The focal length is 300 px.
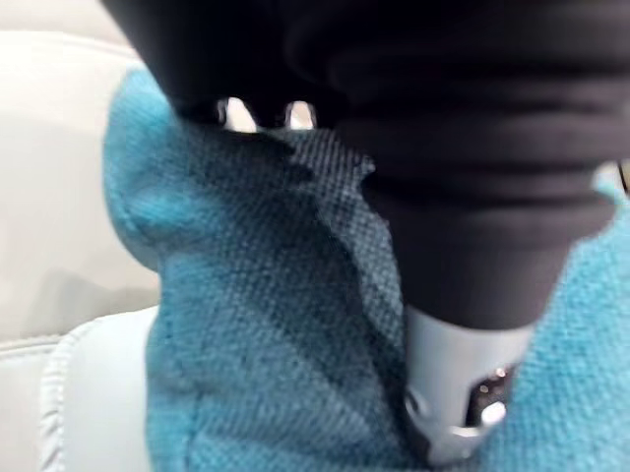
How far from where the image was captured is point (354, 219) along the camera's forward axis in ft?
0.296

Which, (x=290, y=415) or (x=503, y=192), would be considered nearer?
(x=503, y=192)

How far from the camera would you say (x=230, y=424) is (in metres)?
0.087

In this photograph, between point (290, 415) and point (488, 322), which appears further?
point (290, 415)

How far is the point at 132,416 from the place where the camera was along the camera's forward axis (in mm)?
152

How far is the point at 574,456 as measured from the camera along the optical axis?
0.243ft

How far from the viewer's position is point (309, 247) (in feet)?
0.297

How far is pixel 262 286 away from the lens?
9.0 centimetres

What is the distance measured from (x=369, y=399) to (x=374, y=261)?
0.127 ft

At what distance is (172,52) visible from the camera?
0.216 feet

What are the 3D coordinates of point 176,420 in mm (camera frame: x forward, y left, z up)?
(92, 45, -54)

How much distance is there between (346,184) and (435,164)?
4.2 centimetres

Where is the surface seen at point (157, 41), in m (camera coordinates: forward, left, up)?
(0.063, 0.035, 0.043)

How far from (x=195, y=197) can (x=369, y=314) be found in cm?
6.4

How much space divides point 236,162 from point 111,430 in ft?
0.497

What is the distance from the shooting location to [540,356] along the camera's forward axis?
0.282 ft

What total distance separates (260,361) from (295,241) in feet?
0.120

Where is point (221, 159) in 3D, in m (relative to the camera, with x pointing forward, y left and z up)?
(0.095, 0.032, 0.027)

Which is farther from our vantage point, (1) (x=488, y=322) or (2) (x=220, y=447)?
(2) (x=220, y=447)

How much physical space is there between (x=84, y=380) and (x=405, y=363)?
169mm

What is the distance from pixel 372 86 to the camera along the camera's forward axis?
0.173 ft
